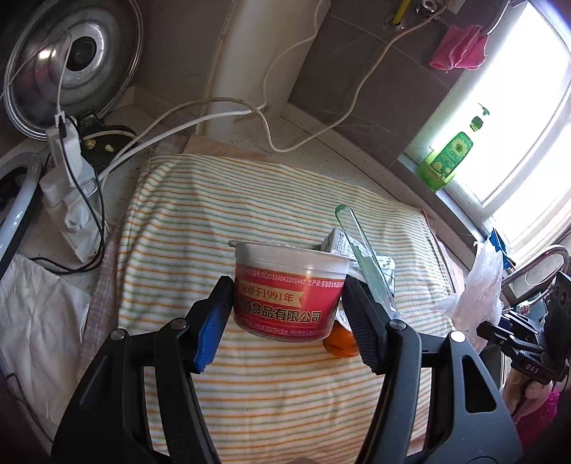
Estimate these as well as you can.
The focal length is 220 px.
- farther-by the crushed carton seen at column 343, row 241 vs the red-labelled plastic cup seen at column 289, row 289: 19 centimeters
- farther-by the spot at pixel column 122, row 104 vs the spot at pixel column 388, row 352: 26 centimeters
- farther-by the striped cloth seen at column 250, row 200 vs the spot at pixel column 266, row 373: 12 centimeters
- farther-by the spot at pixel column 168, row 147 vs the spot at pixel column 119, row 173: 4 centimeters
- the spot at pixel column 220, row 177 depth: 30 centimeters
- range to the spot at pixel column 233, row 80: 30 centimeters
